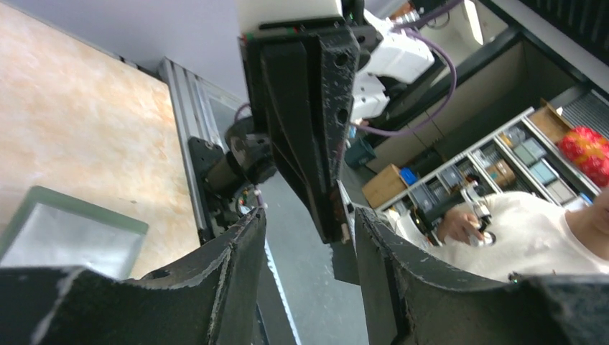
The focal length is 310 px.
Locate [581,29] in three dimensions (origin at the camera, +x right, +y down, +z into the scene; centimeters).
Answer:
(284.4, -149.3, 321.5)

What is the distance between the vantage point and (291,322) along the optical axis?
45.7cm

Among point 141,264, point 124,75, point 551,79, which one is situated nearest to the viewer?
point 141,264

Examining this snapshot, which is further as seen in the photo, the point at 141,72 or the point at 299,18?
the point at 141,72

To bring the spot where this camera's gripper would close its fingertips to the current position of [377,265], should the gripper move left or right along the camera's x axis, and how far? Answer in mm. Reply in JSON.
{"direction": "right", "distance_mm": 21}

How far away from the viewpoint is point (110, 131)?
1.349ft

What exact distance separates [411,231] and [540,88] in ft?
11.67

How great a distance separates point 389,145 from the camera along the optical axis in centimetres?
448.0

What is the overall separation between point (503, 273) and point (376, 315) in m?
1.11

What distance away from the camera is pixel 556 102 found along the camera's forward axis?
3.28m

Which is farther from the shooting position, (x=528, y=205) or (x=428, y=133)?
(x=428, y=133)

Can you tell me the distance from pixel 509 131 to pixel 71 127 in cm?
396.2

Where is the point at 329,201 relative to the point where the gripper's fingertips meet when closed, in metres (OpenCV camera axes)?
(0.013, -0.001, 0.048)

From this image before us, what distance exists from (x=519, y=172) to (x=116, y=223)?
12.443 ft

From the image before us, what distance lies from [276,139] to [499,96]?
4.51 m

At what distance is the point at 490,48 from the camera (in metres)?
3.84

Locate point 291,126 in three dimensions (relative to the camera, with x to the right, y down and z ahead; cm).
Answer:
(-1.1, -2.6, 18.0)

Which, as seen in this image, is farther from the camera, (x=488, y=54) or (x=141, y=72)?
(x=488, y=54)

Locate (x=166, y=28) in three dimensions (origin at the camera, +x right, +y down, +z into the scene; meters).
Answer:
(-0.270, -0.273, 0.582)

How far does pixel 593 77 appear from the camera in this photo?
312.0cm

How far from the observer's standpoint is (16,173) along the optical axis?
0.29 meters

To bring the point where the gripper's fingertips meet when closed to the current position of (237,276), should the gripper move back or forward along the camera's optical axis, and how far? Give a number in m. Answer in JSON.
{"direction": "back", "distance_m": 0.062}

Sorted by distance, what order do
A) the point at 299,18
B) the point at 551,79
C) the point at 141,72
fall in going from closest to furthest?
the point at 299,18 < the point at 141,72 < the point at 551,79

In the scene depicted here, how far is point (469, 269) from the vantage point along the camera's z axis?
1.03 m

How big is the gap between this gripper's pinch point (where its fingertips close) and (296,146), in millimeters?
51

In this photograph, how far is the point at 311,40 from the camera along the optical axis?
6.53 inches

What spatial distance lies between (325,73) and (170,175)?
1.169 ft
